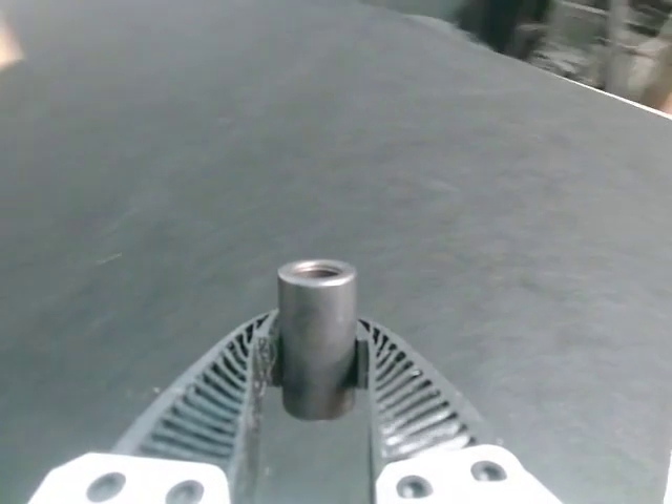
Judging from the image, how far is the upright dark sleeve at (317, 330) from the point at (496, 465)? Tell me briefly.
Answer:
About 5.0 cm.
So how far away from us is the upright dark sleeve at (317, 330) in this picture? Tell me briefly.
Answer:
Somewhere near 11.4 cm.
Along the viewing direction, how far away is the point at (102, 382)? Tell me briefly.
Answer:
The depth is 22.5 cm.
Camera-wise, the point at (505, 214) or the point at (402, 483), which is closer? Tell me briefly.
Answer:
Closer: the point at (402, 483)
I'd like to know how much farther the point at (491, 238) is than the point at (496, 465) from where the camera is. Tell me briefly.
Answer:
Roughly 21.6 cm.
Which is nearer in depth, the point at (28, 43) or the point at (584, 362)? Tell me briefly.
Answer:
The point at (584, 362).
